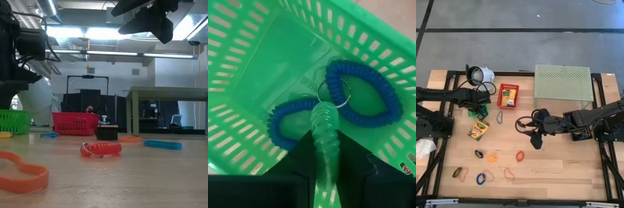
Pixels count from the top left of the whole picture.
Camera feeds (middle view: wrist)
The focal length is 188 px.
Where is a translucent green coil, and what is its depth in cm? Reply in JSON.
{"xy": [325, 138], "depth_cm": 8.8}
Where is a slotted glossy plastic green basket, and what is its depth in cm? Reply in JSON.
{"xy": [234, 69], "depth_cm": 14.7}
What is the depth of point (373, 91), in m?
0.135
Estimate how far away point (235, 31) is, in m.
0.125
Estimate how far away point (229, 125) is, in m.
0.140
